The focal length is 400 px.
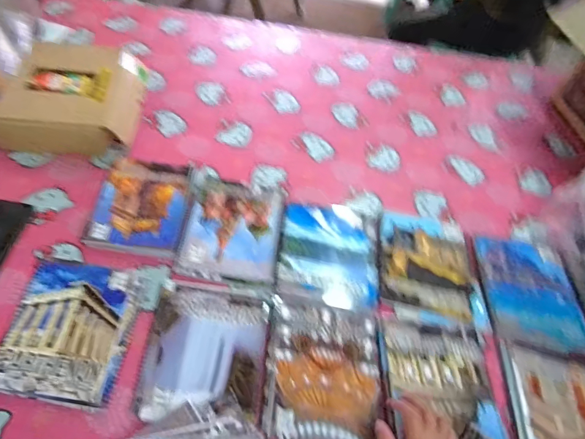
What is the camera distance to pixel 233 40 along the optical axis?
110.0 cm

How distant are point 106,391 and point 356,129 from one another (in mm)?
726

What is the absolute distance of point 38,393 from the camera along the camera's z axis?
18.15 inches

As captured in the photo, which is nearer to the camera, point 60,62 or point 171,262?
point 171,262

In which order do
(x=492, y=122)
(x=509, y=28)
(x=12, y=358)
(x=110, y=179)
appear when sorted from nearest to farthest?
(x=12, y=358), (x=110, y=179), (x=492, y=122), (x=509, y=28)

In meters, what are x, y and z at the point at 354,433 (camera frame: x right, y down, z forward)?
(0.077, 0.277, 0.524)

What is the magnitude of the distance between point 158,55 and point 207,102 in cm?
21.8

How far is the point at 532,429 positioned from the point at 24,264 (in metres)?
0.770

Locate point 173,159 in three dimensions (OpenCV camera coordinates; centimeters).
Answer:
(-23.8, -11.7, 76.8)

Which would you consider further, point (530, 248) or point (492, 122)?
point (492, 122)

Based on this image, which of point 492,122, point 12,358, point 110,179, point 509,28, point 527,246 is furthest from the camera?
point 509,28

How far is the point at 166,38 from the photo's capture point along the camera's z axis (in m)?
1.061

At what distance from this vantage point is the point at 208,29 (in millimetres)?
1117

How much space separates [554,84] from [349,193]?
2.301ft

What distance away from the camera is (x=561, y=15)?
1.040 metres

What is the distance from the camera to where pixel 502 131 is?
3.309 ft

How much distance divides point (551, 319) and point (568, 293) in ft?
0.230

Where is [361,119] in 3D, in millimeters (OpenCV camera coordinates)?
(150, -227, 964)

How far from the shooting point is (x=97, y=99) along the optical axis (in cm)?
75.9

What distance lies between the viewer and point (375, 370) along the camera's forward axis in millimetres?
585

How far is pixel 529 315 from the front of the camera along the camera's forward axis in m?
0.705

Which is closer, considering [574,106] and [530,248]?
[530,248]

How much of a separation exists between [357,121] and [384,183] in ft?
0.645
